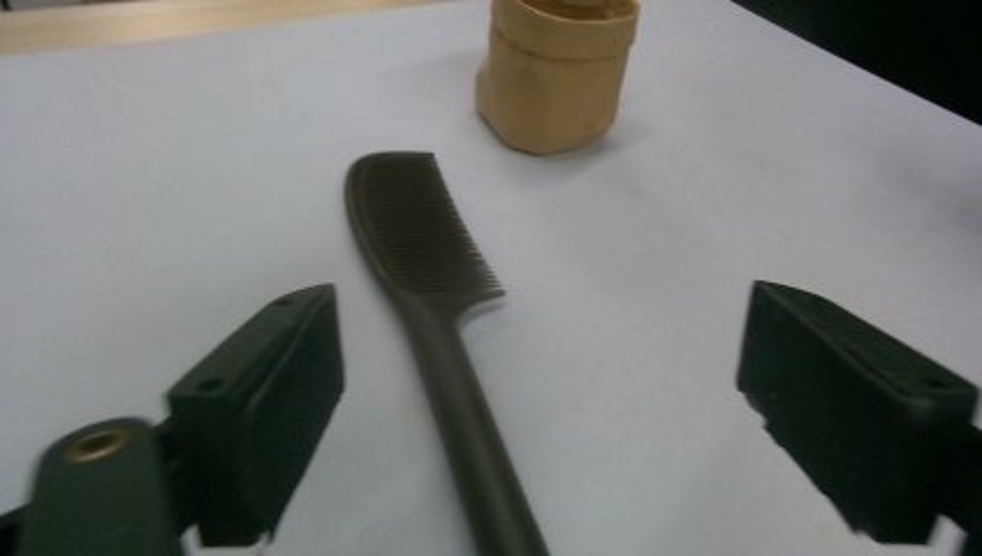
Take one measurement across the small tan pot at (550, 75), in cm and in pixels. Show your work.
Physical size ~ 7.3 cm
Edges: (488, 57), (620, 84)
Apparent size = sqrt((620 - 488)**2 + (84 - 57)**2) = 135 px
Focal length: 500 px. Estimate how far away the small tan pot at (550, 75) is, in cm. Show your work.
Distance from the camera = focal length * physical size / apparent size = 500 * 7.3 / 135 = 27.0 cm
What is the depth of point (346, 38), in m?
0.339
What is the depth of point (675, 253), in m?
0.261
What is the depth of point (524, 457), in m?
0.176
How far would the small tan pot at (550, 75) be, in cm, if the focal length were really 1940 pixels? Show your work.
Distance from the camera = focal length * physical size / apparent size = 1940 * 7.3 / 135 = 104.9 cm
